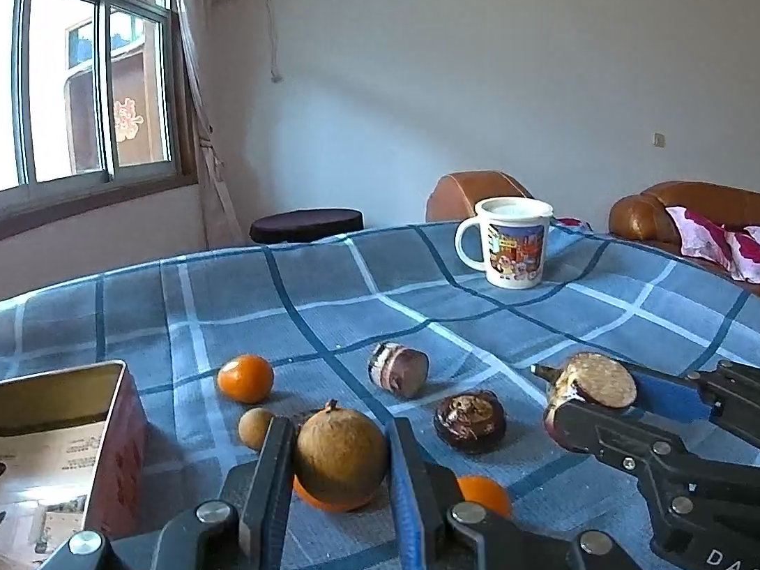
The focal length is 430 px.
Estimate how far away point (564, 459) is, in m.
0.212
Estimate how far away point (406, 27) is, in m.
2.111
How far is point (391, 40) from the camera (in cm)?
215.9
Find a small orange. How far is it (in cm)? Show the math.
Position in the image: (244, 379)
Edge pixels: (223, 366), (270, 389)
Size in pixels = √((270 - 223)² + (389 - 366)²) = 52 px
Real size ≈ 3.7 cm
Depth = focal length × real size / size in pixels = 430 × 3.7 / 52 = 30.6 cm
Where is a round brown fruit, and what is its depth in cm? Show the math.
Position in the image: (340, 448)
Edge pixels: (297, 440), (382, 479)
Size in pixels = √((382 - 297)² + (479 - 440)²) = 94 px
Real size ≈ 2.4 cm
Depth = focal length × real size / size in pixels = 430 × 2.4 / 94 = 11.0 cm
